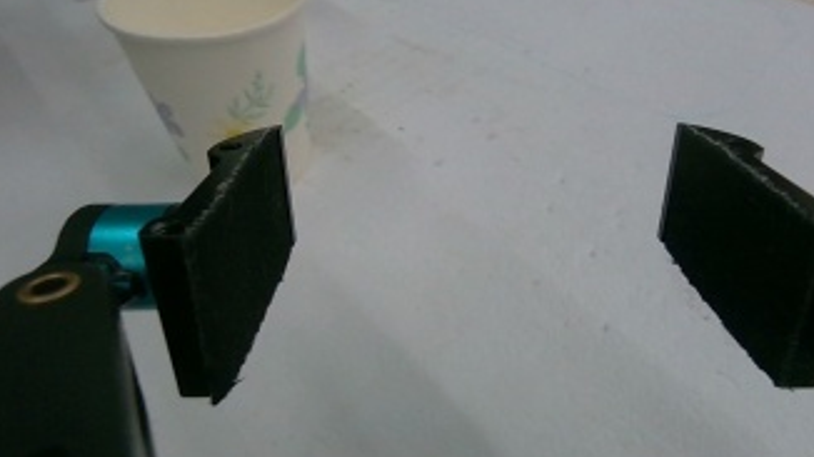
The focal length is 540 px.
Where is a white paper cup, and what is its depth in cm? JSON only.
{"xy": [201, 13], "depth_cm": 22.8}
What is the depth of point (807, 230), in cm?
7.4
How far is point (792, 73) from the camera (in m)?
0.31
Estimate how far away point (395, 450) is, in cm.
15.7
